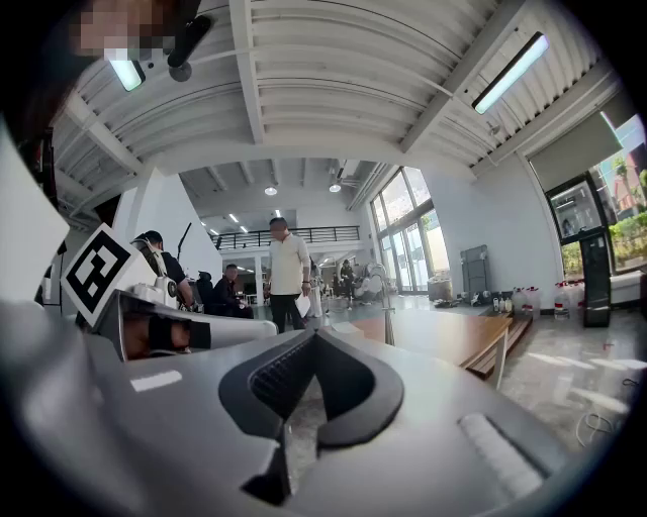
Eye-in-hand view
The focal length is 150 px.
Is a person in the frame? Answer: Yep.
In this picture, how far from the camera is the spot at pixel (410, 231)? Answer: I'd say 4.9 m.
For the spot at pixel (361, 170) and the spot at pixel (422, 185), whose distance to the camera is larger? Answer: The spot at pixel (361, 170) is the farther one.
